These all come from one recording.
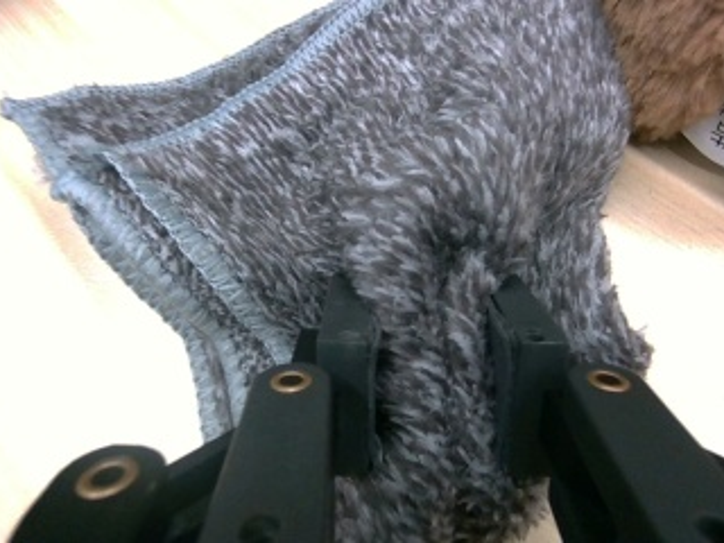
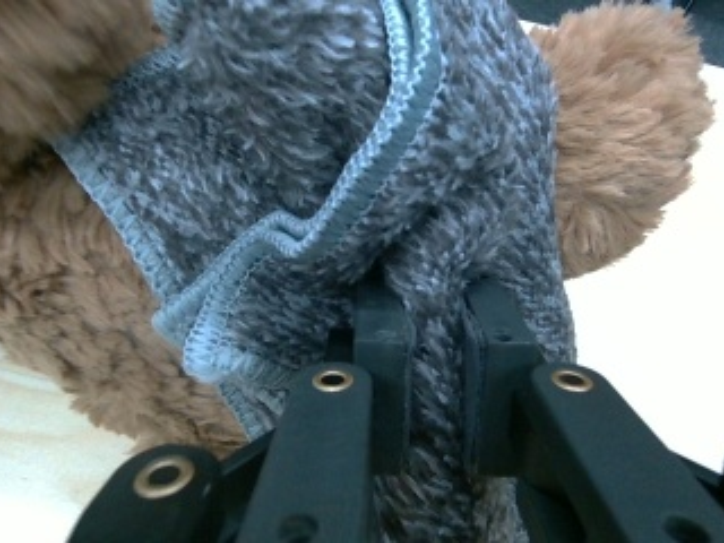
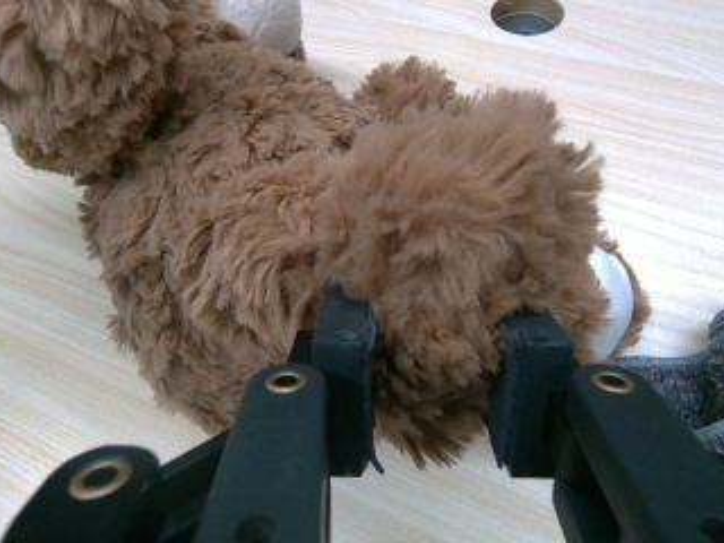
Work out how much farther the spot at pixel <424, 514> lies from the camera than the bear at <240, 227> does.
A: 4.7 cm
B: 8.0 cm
B
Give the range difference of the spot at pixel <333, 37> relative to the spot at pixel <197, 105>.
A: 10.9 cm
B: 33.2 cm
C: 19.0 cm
C
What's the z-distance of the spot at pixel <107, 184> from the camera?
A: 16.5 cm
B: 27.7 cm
A
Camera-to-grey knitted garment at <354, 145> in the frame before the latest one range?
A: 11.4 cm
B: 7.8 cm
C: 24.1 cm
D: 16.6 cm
B
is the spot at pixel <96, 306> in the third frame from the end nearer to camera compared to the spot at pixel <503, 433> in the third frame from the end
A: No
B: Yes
A
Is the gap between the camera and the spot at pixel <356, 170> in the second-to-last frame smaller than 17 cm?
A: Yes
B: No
A
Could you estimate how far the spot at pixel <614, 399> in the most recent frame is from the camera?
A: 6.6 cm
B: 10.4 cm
A
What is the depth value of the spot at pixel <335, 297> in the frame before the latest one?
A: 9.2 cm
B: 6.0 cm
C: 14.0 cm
A
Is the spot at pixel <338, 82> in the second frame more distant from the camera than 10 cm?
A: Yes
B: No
B
